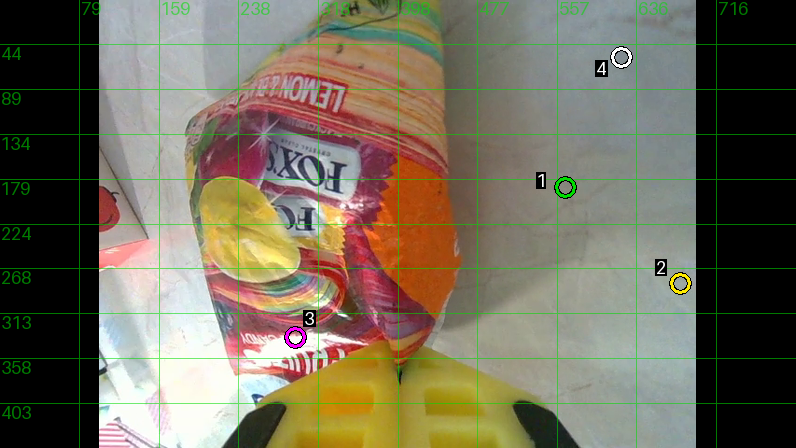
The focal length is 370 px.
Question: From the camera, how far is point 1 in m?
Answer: 0.086

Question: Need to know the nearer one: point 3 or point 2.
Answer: point 2

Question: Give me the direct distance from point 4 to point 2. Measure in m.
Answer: 0.050

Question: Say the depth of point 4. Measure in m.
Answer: 0.072

